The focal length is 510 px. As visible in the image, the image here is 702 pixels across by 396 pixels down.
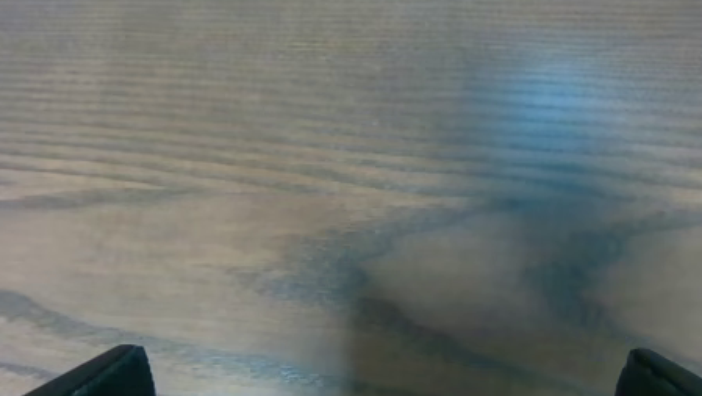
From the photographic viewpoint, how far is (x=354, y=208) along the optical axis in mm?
217

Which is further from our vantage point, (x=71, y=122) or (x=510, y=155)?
(x=71, y=122)

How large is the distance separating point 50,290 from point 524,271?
20.0 cm

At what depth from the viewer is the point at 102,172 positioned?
24.5 centimetres

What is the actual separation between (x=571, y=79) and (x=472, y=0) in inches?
2.54

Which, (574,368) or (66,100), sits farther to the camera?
(66,100)

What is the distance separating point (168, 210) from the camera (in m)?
0.23

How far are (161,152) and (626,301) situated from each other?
210mm

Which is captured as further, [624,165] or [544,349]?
[624,165]

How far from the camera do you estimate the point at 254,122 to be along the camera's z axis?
9.53 inches

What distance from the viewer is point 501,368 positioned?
0.18 metres

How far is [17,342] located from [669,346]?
0.26 m

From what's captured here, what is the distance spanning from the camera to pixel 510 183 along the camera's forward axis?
0.21m

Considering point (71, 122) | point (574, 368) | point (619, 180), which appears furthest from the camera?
point (71, 122)

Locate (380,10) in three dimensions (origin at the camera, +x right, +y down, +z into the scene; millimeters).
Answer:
(15, -95, 256)

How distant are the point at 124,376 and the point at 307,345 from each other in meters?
0.12

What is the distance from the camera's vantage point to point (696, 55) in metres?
0.22

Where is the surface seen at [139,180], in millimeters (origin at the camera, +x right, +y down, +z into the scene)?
(-97, -8, 240)

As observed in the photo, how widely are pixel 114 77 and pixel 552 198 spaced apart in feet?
0.73

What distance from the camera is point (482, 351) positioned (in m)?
0.19

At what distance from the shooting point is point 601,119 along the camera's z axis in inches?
8.41

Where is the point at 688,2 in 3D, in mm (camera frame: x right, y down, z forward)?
(160, -93, 229)

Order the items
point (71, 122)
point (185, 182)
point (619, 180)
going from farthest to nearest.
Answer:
1. point (71, 122)
2. point (185, 182)
3. point (619, 180)
